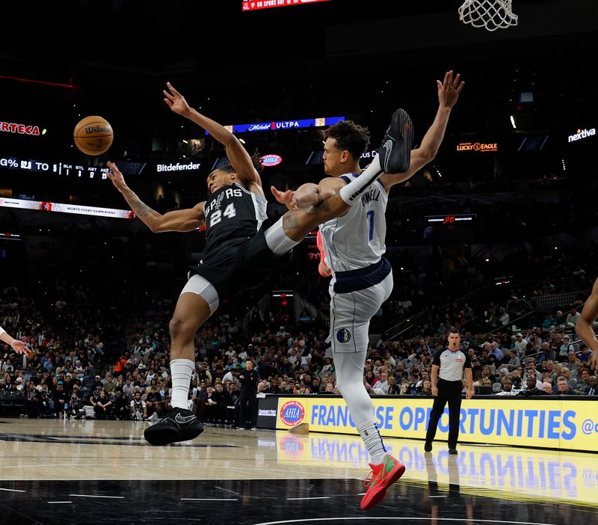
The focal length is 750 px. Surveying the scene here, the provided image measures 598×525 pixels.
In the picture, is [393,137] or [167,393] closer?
[393,137]

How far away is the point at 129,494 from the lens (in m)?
6.89

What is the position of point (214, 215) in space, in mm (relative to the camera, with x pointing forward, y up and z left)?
(6156, 384, 691)

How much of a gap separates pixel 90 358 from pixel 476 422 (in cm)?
2118

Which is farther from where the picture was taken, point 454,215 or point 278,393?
point 454,215

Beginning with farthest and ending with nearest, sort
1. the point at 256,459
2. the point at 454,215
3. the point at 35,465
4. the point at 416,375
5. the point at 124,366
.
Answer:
the point at 454,215
the point at 124,366
the point at 416,375
the point at 256,459
the point at 35,465

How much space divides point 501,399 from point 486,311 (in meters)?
13.6

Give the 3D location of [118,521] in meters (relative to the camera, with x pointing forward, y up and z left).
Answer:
(5.40, -1.87, 1.30)

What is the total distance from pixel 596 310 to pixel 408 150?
1.89 meters

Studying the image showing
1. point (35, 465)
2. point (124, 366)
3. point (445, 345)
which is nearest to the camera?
point (35, 465)

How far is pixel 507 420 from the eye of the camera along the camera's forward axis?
1535cm

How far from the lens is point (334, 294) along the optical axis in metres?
5.90

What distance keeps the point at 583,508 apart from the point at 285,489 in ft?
9.35

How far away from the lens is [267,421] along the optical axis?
859 inches

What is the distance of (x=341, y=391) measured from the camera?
589 centimetres

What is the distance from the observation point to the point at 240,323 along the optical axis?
120 ft

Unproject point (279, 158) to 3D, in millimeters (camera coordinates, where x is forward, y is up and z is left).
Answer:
(40531, 5602, 1072)

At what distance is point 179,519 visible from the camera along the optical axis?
5559mm

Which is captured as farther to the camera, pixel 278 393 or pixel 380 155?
pixel 278 393

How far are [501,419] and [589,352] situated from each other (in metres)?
3.97

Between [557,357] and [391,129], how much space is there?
15.9m

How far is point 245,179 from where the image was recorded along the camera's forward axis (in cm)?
640

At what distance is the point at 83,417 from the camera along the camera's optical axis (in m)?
27.1
